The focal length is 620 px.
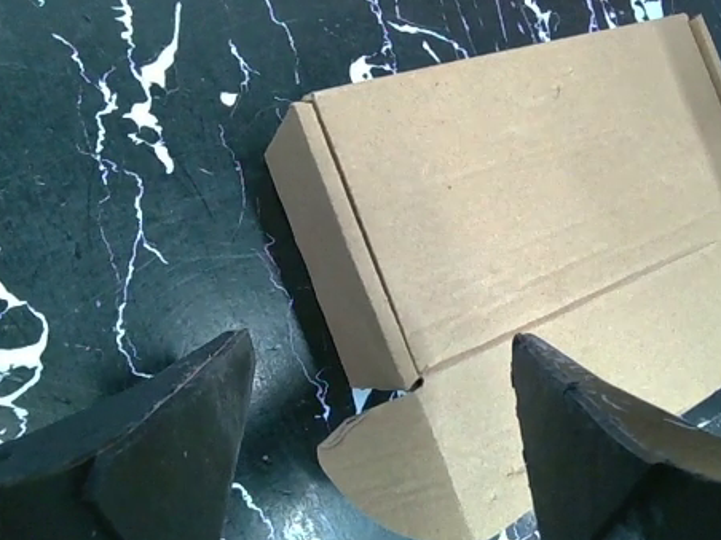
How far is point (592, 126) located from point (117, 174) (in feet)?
0.55

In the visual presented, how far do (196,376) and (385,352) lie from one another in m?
0.08

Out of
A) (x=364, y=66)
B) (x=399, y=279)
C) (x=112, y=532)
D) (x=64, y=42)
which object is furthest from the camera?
(x=364, y=66)

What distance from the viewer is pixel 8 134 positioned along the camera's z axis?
0.20m

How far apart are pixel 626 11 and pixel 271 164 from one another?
0.699ft

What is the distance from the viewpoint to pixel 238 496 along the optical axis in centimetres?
20.6

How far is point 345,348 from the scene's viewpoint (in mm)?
215

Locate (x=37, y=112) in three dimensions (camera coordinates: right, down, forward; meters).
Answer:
(-0.105, -0.051, 0.204)

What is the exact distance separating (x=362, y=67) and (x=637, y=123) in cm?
10.8

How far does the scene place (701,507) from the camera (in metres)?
0.06

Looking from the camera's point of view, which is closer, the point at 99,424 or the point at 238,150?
the point at 99,424

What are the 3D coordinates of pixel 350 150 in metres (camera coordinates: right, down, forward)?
(-0.003, -0.035, 0.185)

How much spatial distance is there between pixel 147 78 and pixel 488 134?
4.71 inches

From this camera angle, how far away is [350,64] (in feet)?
0.81

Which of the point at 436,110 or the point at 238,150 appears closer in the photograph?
the point at 436,110

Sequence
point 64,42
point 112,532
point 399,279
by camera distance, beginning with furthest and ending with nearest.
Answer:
1. point 64,42
2. point 399,279
3. point 112,532

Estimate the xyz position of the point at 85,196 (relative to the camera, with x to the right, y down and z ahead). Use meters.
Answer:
(-0.089, -0.024, 0.205)

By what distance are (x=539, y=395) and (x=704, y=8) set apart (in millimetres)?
311

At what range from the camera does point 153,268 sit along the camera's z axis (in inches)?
8.22

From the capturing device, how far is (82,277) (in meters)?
0.20

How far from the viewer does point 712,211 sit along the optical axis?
23.4 centimetres

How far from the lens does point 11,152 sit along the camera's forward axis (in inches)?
7.87

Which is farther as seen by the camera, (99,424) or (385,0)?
(385,0)
